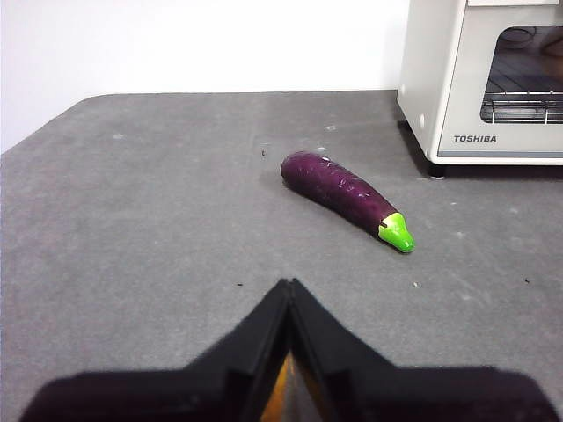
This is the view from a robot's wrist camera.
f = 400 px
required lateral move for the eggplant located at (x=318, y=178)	right
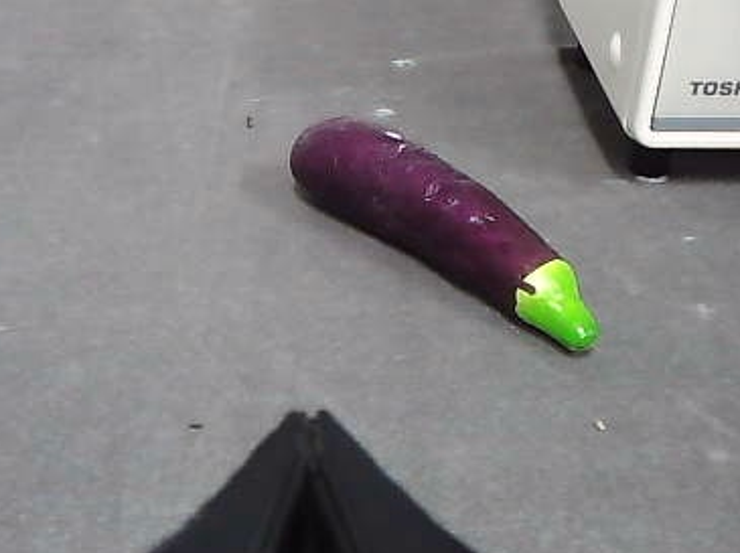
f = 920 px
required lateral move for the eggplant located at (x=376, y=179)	right
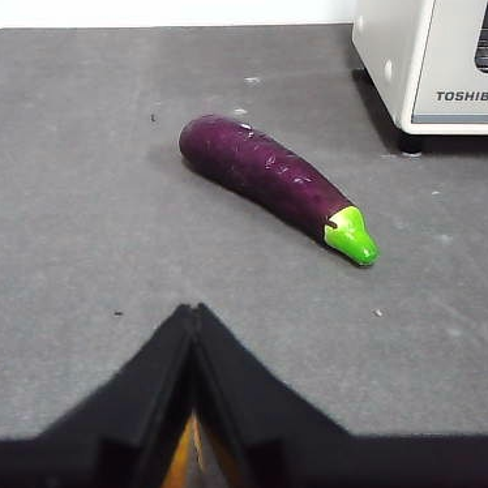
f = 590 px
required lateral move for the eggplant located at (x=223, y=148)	right
